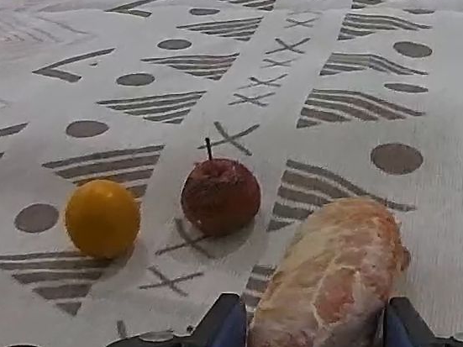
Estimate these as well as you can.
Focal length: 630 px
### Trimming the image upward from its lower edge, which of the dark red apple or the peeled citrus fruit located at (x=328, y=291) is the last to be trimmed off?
the dark red apple

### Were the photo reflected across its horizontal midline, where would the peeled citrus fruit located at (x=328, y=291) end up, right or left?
right

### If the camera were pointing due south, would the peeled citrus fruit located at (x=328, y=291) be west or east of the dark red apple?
west

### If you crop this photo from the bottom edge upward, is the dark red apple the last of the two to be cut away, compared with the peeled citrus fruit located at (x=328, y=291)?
yes

